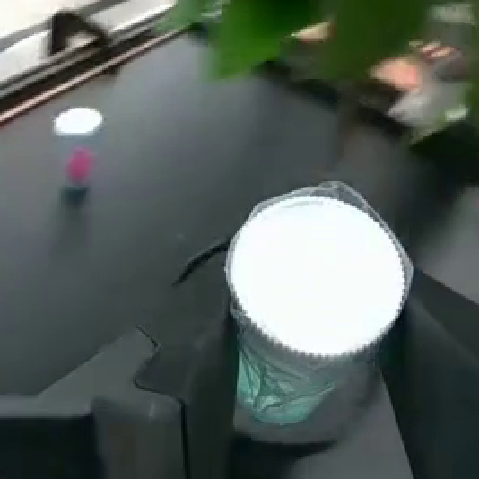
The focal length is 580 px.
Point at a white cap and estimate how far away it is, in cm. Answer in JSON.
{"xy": [316, 273], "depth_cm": 8.2}
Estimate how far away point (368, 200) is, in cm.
56.5
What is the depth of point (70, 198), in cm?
48.1
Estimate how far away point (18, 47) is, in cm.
196.5
